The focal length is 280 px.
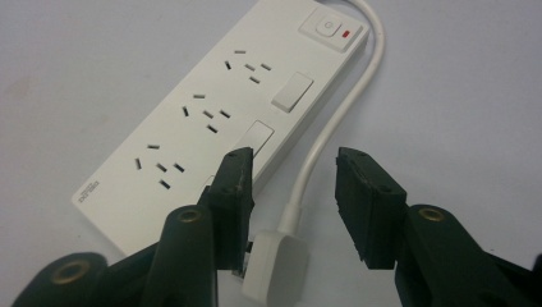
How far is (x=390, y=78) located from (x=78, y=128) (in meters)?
0.242

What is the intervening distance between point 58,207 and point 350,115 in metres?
0.216

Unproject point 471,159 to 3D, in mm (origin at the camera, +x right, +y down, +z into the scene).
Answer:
(133, 4, 183)

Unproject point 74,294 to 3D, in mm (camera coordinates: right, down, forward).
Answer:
(-35, 26, 50)

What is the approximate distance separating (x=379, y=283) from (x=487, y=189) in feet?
0.304

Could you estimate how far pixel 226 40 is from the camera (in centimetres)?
20.4

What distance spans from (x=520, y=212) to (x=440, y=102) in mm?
85

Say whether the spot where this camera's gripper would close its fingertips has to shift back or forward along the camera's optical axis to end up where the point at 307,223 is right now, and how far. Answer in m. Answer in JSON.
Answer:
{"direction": "forward", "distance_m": 0.065}

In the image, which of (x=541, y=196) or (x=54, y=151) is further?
(x=54, y=151)

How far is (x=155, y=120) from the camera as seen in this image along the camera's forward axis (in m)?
0.184

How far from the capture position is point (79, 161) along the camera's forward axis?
7.99 inches

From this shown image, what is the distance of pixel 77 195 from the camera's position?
0.169 m

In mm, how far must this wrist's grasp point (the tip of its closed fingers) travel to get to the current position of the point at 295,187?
53

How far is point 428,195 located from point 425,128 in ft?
0.156

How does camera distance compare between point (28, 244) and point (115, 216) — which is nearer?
point (115, 216)

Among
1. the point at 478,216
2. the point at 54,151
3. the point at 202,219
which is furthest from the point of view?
the point at 54,151

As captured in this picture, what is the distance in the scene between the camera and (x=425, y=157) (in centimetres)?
18.6

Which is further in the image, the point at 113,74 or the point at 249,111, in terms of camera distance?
the point at 113,74

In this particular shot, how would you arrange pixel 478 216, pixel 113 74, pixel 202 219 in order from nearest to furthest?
pixel 202 219
pixel 478 216
pixel 113 74

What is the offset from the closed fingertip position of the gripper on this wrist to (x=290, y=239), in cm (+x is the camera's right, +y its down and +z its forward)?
(0.2, 4.0, 3.5)

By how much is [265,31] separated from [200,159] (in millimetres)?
106

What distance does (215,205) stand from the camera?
74 mm

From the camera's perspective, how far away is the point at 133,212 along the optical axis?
0.533 ft

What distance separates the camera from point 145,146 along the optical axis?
178 mm

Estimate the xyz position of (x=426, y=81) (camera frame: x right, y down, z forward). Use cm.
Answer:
(11.7, -5.4, 20.7)

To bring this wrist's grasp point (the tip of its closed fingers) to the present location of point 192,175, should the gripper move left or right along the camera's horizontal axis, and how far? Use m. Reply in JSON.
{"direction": "left", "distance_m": 0.056}

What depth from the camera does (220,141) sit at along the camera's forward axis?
17.5 centimetres
